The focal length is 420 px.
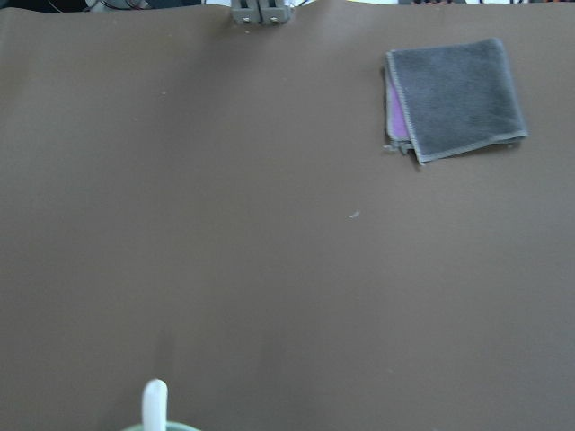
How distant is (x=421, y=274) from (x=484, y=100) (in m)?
0.191

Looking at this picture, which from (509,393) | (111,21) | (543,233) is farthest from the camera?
(111,21)

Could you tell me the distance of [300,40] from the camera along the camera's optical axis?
48.1cm

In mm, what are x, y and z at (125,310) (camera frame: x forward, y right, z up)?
(400, -157, -93)

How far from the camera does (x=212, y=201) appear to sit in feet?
1.400

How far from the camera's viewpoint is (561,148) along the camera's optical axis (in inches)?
15.71

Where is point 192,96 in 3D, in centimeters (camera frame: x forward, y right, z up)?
(47.4, -10.9, 13.4)

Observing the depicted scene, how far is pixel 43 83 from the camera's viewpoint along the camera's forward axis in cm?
50.8

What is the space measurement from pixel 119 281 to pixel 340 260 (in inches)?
8.61

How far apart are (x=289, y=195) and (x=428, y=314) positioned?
0.171m

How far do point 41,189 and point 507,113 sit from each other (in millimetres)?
496

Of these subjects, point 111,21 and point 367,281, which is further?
point 111,21

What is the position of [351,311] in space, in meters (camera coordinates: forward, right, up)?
(0.374, 0.057, -0.087)

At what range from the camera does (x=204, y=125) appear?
0.459 meters

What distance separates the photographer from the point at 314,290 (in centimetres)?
38.4

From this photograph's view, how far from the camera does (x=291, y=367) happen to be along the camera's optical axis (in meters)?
0.364

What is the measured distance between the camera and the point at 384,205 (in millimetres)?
402

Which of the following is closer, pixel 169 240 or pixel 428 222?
pixel 428 222

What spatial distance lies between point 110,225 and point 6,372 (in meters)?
0.166

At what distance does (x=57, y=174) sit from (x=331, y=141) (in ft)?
0.999

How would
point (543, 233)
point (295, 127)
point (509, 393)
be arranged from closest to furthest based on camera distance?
point (509, 393), point (543, 233), point (295, 127)

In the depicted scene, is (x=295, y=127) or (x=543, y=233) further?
(x=295, y=127)

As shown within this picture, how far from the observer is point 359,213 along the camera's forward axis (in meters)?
0.403
